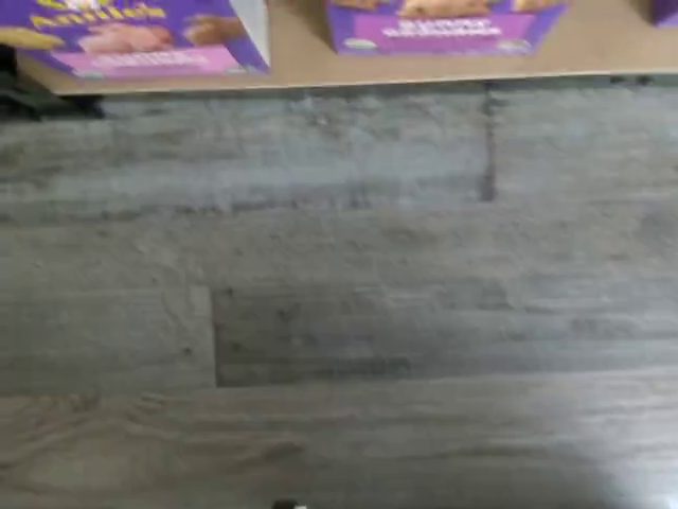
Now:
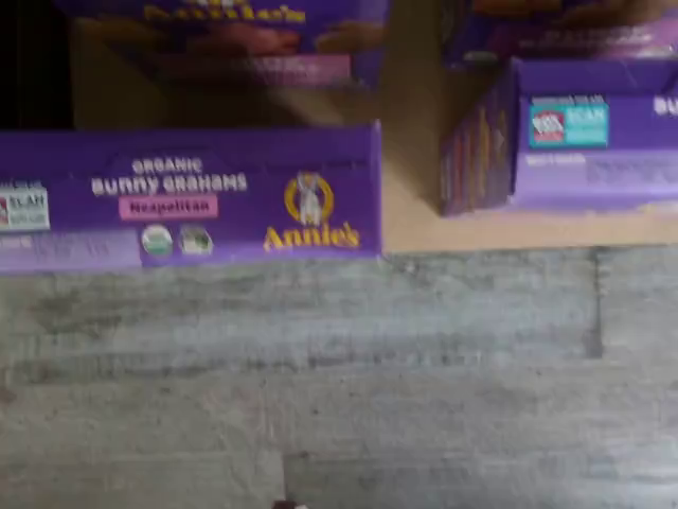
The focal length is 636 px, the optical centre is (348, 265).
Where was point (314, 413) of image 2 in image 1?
[238, 253]
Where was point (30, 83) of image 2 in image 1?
out of view
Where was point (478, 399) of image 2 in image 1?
[384, 239]
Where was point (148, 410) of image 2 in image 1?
[89, 252]
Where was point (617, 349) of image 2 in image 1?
[509, 193]
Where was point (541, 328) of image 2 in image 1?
[441, 174]
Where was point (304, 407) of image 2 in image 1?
[229, 248]
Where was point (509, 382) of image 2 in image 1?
[412, 223]
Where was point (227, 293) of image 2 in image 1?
[158, 145]
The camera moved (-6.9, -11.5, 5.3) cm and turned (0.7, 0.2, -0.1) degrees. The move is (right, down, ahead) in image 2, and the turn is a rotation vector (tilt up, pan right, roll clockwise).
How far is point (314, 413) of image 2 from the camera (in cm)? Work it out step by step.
Match in image 1: (238, 253)
Lens distortion: small
Without the rotation = (238, 253) rotated by (-0.7, -0.2, 0.1) degrees = (236, 261)
Parallax in y = 261 - 413 = -152 px
Pixels from centre = 261 - 265 = -4 px
Depth = (focal length × move down - pixels from centre × move ahead) / parallax = (636 × (-11.5) - (-4) × 5.3) / (-152) = (-7314 - (-21.2)) / (-152) = -7292.8 / (-152) = 48.0 cm
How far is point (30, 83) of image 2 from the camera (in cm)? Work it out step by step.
Match in image 1: out of view, so can't triangulate
Depth by eye ≈ 35.5 cm
